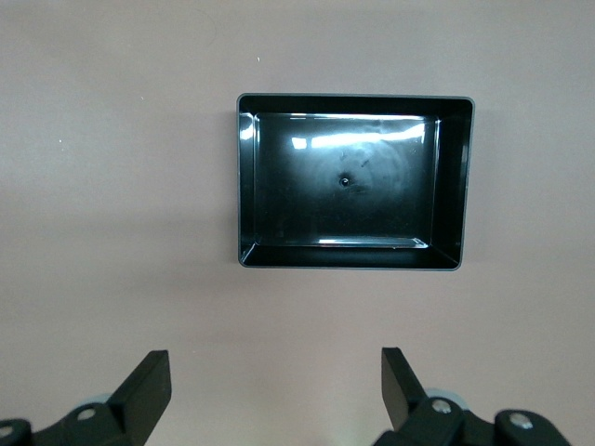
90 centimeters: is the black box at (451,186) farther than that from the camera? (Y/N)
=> N
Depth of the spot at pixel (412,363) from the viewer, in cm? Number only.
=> 64.9
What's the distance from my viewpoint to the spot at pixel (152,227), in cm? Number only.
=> 61.6
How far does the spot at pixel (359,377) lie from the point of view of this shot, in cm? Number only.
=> 65.6
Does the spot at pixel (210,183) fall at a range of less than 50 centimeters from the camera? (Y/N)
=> N
